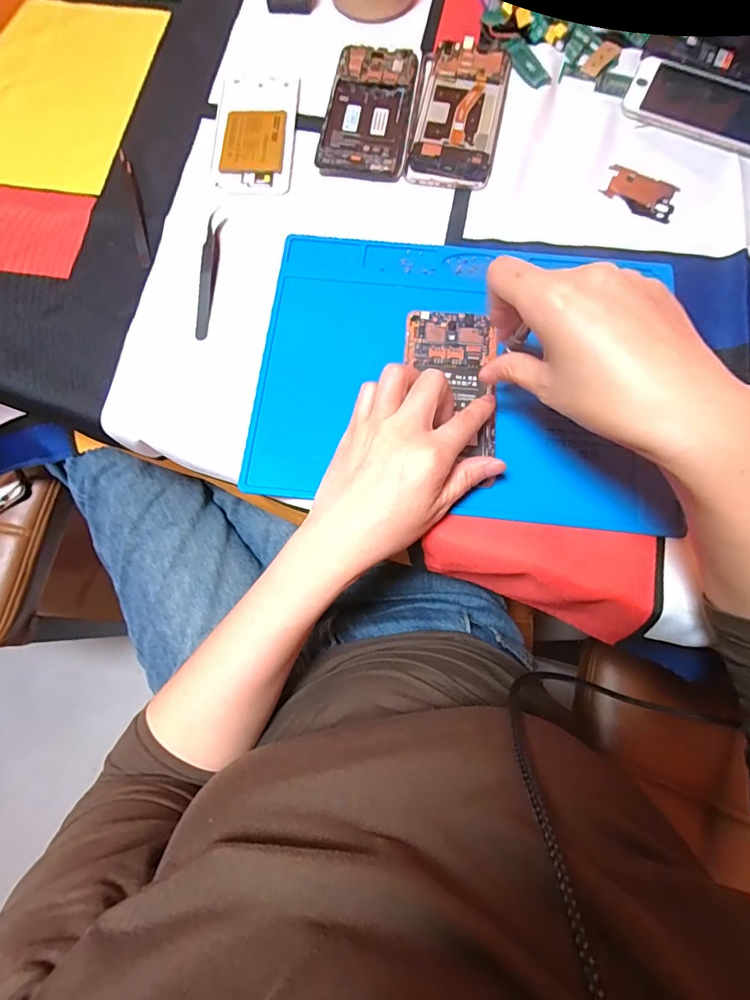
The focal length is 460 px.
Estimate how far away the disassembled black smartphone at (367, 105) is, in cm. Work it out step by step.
Opposite edges: (378, 48), (358, 179)
Actual size across the line of sight ≈ 12.0 cm
Size in pixels = √((378 - 358)² + (179 - 48)²) = 133 px
Distance from the camera = focal length × actual size / size in pixels = 460 × 12.0 / 133 = 41.5 cm
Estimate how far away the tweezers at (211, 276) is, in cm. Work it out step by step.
Opposite edges: (216, 212), (195, 337)
Actual size across the line of sight ≈ 10.4 cm
Size in pixels = √((216 - 195)² + (337 - 212)²) = 127 px
Distance from the camera = focal length × actual size / size in pixels = 460 × 10.4 / 127 = 37.7 cm
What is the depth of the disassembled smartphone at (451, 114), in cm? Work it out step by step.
Opposite edges: (470, 39), (444, 187)
Actual size across the line of sight ≈ 13.5 cm
Size in pixels = √((470 - 444)² + (187 - 39)²) = 150 px
Distance from the camera = focal length × actual size / size in pixels = 460 × 13.5 / 150 = 41.4 cm
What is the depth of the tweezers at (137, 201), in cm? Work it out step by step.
Opposite edges: (122, 148), (146, 268)
Actual size across the line of sight ≈ 10.6 cm
Size in pixels = √((146 - 122)² + (268 - 148)²) = 122 px
Distance from the camera = focal length × actual size / size in pixels = 460 × 10.6 / 122 = 40.0 cm
